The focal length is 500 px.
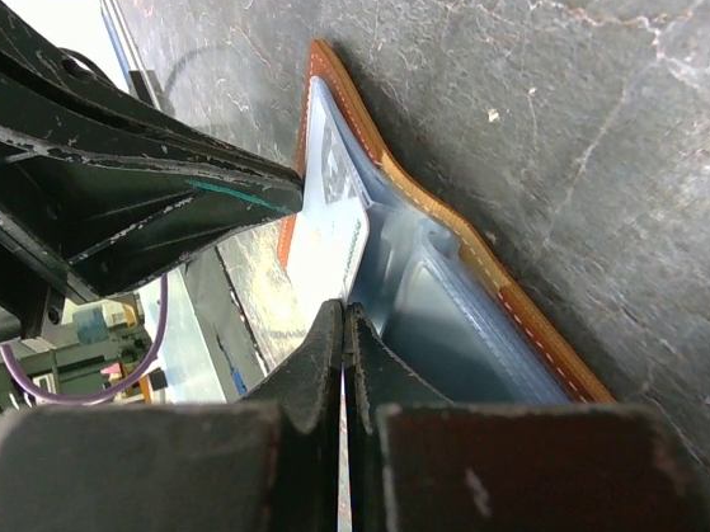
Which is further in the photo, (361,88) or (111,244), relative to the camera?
(111,244)

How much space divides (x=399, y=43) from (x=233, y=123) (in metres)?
0.147

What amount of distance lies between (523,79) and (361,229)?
57 millimetres

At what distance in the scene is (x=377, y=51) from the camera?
13.2 cm

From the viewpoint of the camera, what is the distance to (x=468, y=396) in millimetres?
113

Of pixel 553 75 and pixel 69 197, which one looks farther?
pixel 69 197

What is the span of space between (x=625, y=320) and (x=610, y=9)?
0.169ft

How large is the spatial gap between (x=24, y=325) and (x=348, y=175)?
0.110 meters

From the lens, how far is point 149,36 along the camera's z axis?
38.8cm

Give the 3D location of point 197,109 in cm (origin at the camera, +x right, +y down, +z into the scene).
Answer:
(-9.8, -9.7, 30.4)

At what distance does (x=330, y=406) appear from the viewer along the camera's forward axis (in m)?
0.075

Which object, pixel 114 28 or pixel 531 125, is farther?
pixel 114 28

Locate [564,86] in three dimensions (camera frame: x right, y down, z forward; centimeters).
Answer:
(3.7, -3.2, 8.7)

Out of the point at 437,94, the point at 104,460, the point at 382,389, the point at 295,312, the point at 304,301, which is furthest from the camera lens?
the point at 295,312

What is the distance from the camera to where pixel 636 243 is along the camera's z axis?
0.270ft

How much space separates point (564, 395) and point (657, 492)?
2.67 inches

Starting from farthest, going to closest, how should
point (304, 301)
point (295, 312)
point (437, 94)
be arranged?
point (295, 312) → point (304, 301) → point (437, 94)

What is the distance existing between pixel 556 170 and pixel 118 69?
0.592 m

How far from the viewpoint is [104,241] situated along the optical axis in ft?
0.518

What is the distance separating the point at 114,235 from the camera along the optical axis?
159 mm

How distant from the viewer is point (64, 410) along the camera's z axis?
0.111 feet

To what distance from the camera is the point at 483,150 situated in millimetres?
107

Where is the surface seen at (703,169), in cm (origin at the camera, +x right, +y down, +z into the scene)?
(5.0, -1.4, 7.1)
